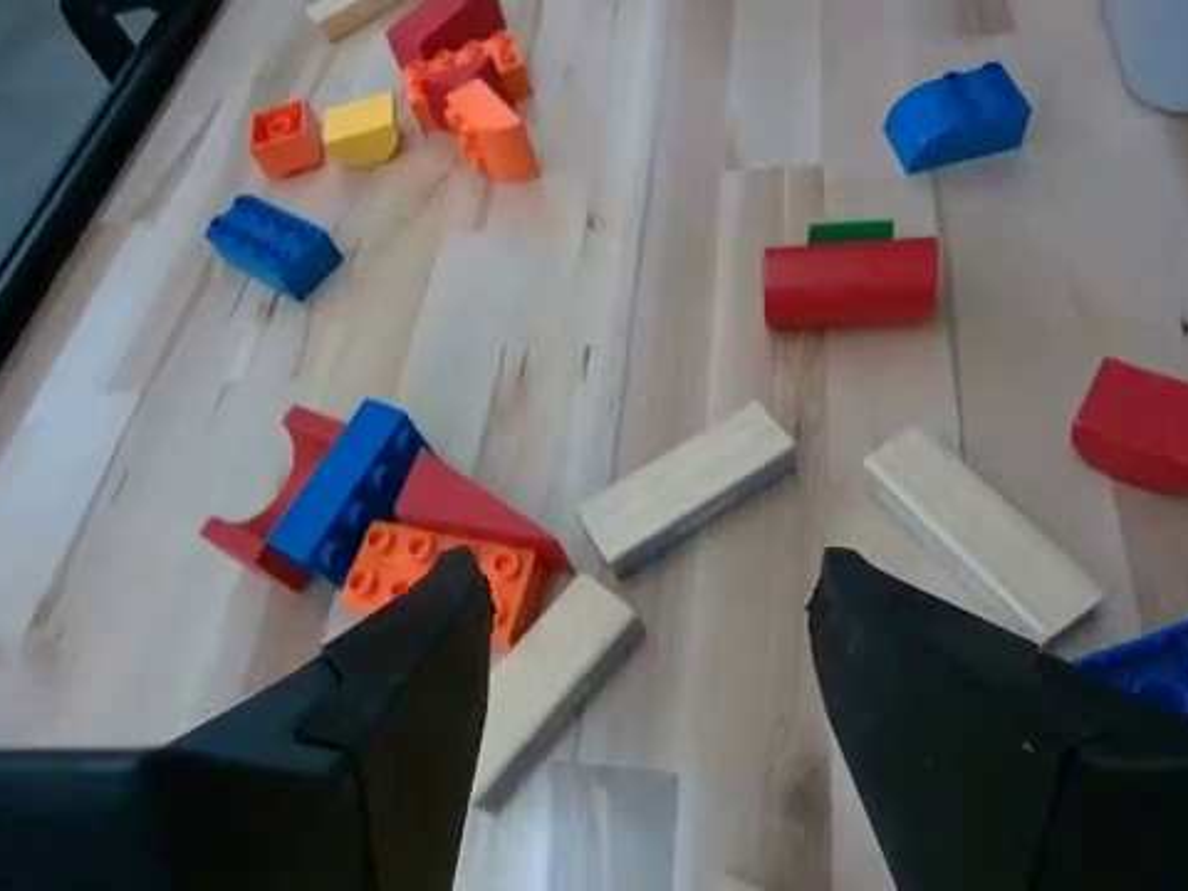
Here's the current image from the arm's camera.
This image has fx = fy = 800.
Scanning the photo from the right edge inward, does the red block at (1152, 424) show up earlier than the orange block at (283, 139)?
yes
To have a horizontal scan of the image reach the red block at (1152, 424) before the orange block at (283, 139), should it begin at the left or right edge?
right
